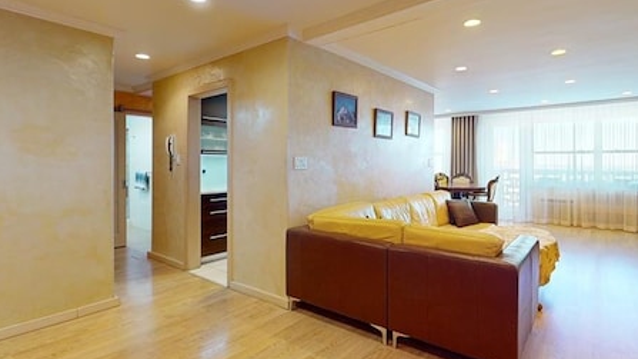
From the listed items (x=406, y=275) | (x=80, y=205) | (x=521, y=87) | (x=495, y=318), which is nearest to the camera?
(x=495, y=318)

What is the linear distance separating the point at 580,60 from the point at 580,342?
300 centimetres

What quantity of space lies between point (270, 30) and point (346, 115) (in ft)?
3.57

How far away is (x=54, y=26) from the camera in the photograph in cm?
285

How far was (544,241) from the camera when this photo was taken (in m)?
3.32

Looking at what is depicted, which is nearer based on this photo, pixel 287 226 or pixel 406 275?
pixel 406 275

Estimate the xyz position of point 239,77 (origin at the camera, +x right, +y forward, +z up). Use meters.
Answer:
(-0.77, 3.53, 1.00)

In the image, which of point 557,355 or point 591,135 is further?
point 591,135

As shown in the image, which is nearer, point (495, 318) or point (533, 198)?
point (495, 318)

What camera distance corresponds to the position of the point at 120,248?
5.43 metres

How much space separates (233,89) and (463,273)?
266 centimetres

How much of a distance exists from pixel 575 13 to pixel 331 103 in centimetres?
210

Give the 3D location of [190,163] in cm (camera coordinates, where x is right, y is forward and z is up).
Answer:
(-147, 425, 19)

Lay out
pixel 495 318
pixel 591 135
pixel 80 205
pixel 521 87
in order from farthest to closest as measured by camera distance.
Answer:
pixel 591 135 → pixel 521 87 → pixel 80 205 → pixel 495 318

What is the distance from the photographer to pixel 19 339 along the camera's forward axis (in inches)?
108

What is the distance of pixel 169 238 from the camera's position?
4586 millimetres

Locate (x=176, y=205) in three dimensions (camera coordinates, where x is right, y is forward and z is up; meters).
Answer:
(-1.69, 4.43, -0.29)

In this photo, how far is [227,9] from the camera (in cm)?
269

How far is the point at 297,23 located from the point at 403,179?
2.59m

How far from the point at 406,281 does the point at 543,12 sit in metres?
2.23

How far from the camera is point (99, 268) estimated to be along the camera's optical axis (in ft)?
10.5

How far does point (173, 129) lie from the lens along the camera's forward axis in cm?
442

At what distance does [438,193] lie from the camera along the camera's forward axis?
4920 mm
